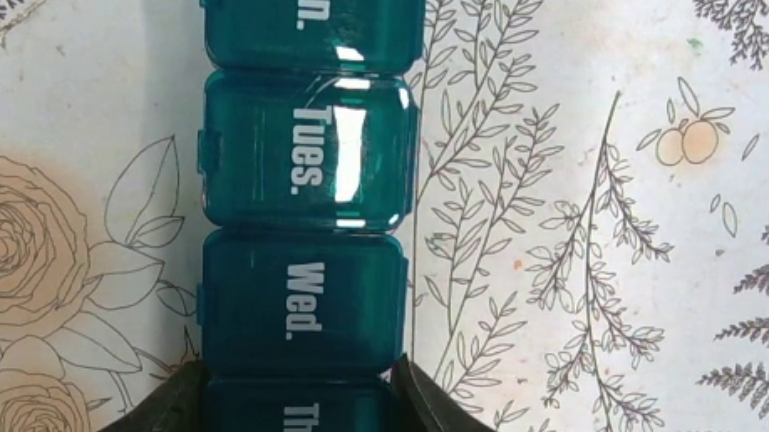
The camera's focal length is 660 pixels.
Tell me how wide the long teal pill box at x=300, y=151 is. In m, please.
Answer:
0.03 m
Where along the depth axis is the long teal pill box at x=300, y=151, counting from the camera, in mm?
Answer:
120 mm
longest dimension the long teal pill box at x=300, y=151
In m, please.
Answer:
0.04 m
